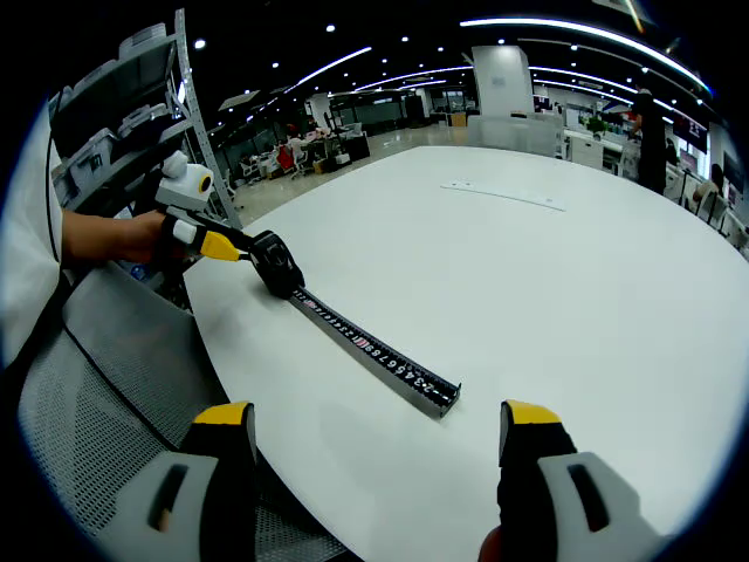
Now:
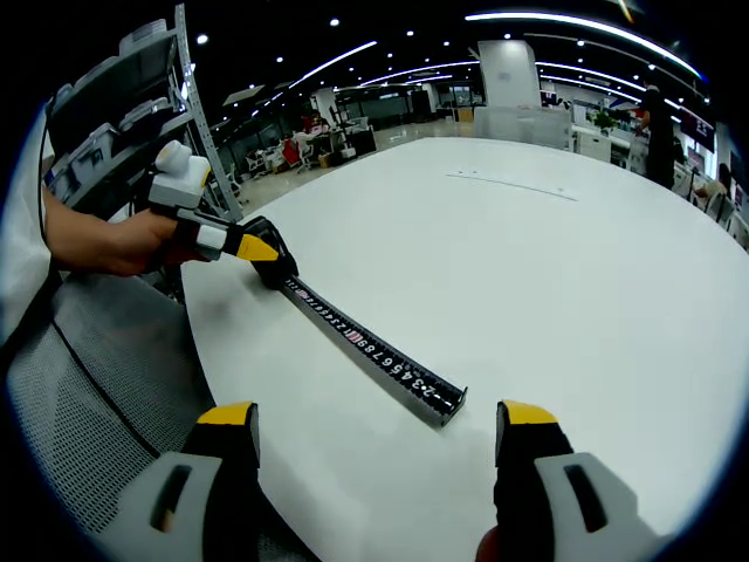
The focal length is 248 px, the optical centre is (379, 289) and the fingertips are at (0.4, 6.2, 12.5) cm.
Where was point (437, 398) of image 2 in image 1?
[436, 393]
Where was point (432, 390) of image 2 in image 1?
[431, 387]
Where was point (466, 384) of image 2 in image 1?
[460, 381]
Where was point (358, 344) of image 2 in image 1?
[366, 349]
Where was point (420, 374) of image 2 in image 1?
[421, 373]
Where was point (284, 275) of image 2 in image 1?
[292, 286]
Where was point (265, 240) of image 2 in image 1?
[273, 254]
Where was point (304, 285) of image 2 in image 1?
[312, 295]
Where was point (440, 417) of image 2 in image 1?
[439, 409]
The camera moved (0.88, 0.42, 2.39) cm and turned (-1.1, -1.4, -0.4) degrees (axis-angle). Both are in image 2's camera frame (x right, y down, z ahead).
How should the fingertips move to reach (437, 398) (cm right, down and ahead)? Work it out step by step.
In image 1: (436, 393)
Lens distortion: too large to triangulate
Depth by eye: about 14.7 cm
Right of the camera: about 3.8 cm
Down from the camera: about 7.0 cm
Offset = (right, down, depth) - fingertips = (3.8, 7.0, 14.7) - (0.4, 6.2, 12.5) = (3.4, 0.8, 2.2) cm
Is that point where the fingertips would close? no
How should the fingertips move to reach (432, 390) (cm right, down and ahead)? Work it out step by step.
In image 1: (431, 387)
Lens distortion: small
Corrected for the turn = (431, 387) rotated by (1.1, 1.4, 0.4) degrees = (436, 382)
Shift in y = 382 - 390 = -8 px, too small to triangulate
Depth by eye: about 15.2 cm
Right of the camera: about 3.5 cm
Down from the camera: about 6.7 cm
Offset = (right, down, depth) - fingertips = (3.5, 6.7, 15.2) - (0.4, 6.2, 12.5) = (3.1, 0.5, 2.7) cm
Is that point where the fingertips would close? no
